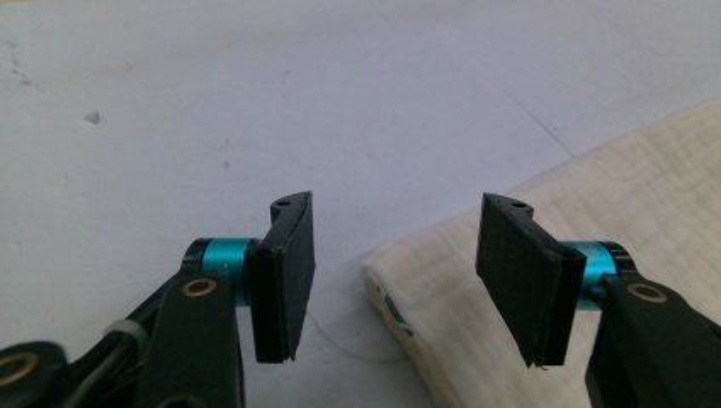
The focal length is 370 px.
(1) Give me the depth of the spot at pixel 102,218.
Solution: 12.4cm.
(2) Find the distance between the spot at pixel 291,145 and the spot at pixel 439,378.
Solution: 10.3cm.
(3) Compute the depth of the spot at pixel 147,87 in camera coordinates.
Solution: 16.1cm.
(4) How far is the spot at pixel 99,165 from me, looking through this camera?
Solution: 13.6cm.
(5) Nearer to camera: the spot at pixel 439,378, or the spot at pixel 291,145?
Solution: The spot at pixel 439,378.
